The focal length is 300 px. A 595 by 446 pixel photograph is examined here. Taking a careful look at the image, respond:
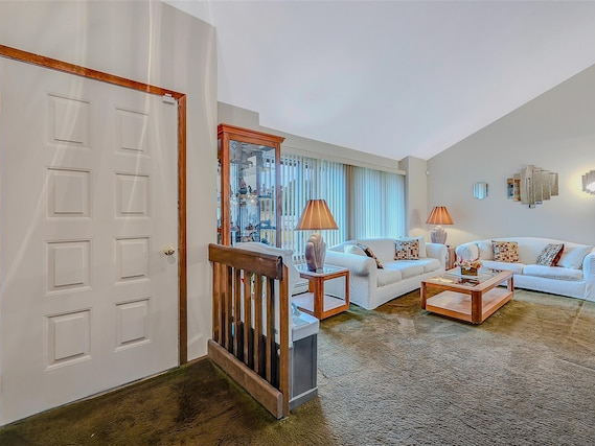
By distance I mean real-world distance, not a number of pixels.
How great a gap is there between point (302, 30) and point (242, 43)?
541 mm

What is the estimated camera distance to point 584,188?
433 cm

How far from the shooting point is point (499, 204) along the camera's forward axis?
517cm

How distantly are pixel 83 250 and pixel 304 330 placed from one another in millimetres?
1435

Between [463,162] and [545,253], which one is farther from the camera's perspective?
[463,162]

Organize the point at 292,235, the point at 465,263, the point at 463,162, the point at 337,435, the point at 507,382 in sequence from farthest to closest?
the point at 463,162, the point at 292,235, the point at 465,263, the point at 507,382, the point at 337,435

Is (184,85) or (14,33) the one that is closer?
(14,33)

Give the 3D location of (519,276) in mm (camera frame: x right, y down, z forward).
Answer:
(3233, 776, 4212)

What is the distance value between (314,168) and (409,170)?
2.33 m

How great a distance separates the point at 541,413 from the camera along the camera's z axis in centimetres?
161

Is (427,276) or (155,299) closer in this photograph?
(155,299)

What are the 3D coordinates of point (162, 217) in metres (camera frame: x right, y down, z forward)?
(-0.95, -0.04, 2.16)

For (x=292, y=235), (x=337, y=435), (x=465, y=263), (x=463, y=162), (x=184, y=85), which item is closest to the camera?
(x=337, y=435)

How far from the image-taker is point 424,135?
5.05 m

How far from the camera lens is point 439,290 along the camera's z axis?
4207 mm

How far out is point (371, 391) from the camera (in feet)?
6.12

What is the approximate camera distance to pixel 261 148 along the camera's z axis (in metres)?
3.04

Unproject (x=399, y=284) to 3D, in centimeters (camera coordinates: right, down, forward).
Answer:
(134, 81, 385)

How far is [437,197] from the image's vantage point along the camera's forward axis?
6024mm

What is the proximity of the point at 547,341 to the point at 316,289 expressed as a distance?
2103 millimetres

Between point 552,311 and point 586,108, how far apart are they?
325 centimetres

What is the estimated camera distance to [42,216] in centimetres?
176

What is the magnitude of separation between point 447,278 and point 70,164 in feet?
12.0
